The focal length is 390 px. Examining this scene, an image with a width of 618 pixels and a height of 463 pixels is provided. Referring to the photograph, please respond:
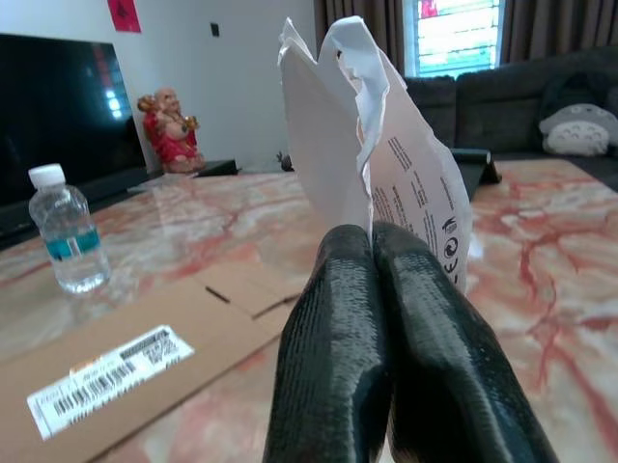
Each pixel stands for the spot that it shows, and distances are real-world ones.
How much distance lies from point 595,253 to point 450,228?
13.52 inches

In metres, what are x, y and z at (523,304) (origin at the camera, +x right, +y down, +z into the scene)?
(0.173, 0.062, 0.314)

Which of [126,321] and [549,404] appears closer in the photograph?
[549,404]

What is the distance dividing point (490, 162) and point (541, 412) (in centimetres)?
44.0

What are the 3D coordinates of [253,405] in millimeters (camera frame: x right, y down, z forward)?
(-35, 113, 247)

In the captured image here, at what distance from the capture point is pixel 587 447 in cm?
19.6

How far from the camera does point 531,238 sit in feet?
1.39

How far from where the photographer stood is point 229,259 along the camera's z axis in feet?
1.54

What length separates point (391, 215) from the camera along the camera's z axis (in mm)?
129

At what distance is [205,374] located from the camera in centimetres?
27.2

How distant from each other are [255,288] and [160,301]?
0.09 m

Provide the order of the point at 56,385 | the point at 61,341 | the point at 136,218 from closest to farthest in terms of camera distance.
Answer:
1. the point at 56,385
2. the point at 61,341
3. the point at 136,218

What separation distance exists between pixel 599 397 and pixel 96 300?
0.43 meters

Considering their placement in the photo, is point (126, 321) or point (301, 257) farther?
point (301, 257)

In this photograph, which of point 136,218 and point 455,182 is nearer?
point 455,182

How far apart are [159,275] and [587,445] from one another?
407 mm

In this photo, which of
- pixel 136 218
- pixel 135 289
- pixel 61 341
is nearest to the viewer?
pixel 61 341

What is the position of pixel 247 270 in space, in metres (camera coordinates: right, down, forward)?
(-0.064, 0.046, 0.412)

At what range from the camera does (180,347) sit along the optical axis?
11.75 inches

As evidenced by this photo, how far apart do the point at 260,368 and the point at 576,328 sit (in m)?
0.23

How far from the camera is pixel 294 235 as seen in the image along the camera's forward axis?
51.8 cm

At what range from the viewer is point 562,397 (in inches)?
8.88

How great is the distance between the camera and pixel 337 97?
11.4 centimetres
